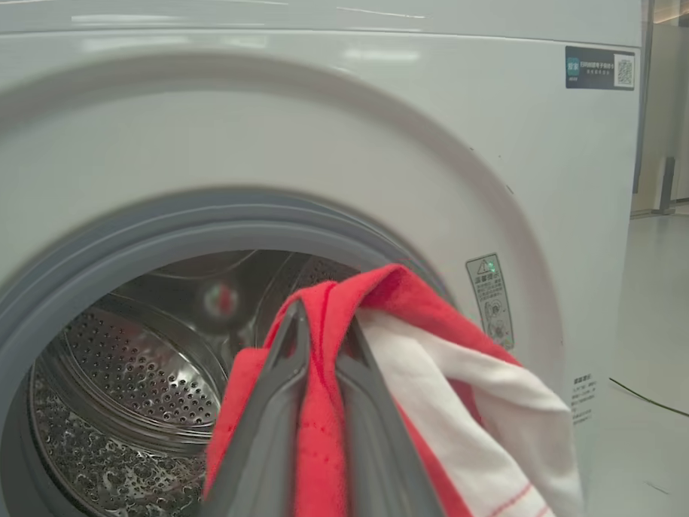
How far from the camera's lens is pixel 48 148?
13.4 centimetres

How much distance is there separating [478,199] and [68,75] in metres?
0.205

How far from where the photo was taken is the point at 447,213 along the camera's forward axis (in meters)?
0.219

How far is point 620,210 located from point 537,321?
9.2 centimetres

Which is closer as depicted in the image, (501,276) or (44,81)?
(44,81)

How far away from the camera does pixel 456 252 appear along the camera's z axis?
8.90 inches

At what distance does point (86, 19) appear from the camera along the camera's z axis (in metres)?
0.123

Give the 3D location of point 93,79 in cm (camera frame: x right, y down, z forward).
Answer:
(-9.4, -6.7, 13.1)

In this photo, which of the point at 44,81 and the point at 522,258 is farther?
the point at 522,258

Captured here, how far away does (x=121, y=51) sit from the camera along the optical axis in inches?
5.09

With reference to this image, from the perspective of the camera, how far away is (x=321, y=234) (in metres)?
0.196

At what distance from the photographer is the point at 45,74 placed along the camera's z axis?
121 mm

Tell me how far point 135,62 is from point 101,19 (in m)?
0.017

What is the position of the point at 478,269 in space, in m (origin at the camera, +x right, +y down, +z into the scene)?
(0.082, 0.007, 0.234)

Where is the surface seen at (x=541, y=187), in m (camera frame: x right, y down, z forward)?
(0.117, -0.042, 0.231)

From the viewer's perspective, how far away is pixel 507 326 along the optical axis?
253 millimetres

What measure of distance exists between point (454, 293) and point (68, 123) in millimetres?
212

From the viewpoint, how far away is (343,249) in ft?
0.671

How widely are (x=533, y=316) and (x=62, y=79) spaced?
0.281 metres
